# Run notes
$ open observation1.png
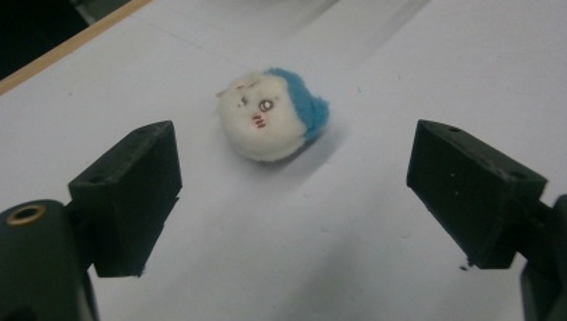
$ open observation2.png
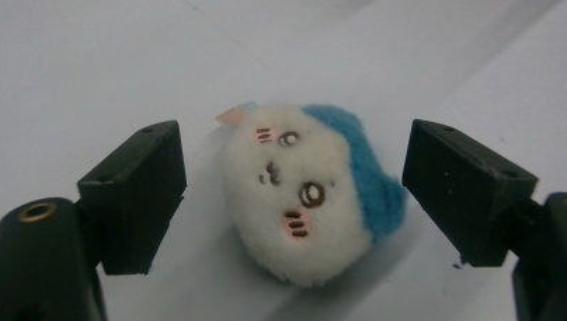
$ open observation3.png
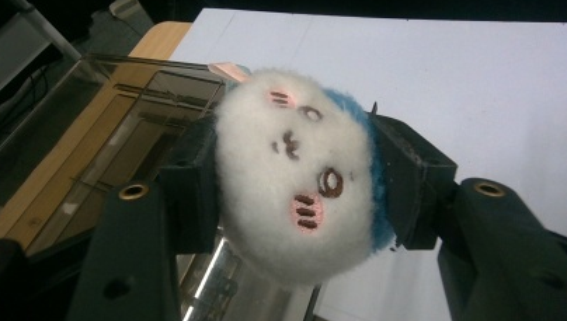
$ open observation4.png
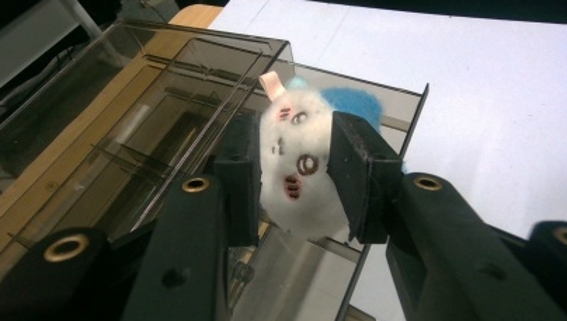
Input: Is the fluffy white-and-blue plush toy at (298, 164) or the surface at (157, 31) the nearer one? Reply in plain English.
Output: For the fluffy white-and-blue plush toy at (298, 164) versus the surface at (157, 31), closer to the camera is the fluffy white-and-blue plush toy at (298, 164).
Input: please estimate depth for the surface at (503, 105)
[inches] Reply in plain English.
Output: Along the camera's viewing axis, the surface at (503, 105) is 9 inches out.
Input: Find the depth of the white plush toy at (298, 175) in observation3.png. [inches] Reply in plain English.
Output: The range from the camera to the white plush toy at (298, 175) in observation3.png is 3 inches.
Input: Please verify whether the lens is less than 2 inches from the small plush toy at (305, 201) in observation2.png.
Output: nope
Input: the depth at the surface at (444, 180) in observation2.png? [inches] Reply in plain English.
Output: Looking through the camera, the surface at (444, 180) in observation2.png is about 3 inches away.
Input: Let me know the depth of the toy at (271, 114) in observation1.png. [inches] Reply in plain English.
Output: The distance from the camera to the toy at (271, 114) in observation1.png comes out to 6 inches.
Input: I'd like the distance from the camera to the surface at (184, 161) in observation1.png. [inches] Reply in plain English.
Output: Looking through the camera, the surface at (184, 161) in observation1.png is about 8 inches away.
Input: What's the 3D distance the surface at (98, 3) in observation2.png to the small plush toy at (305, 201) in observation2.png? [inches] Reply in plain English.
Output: Going straight from the surface at (98, 3) in observation2.png to the small plush toy at (305, 201) in observation2.png covers 8 inches.
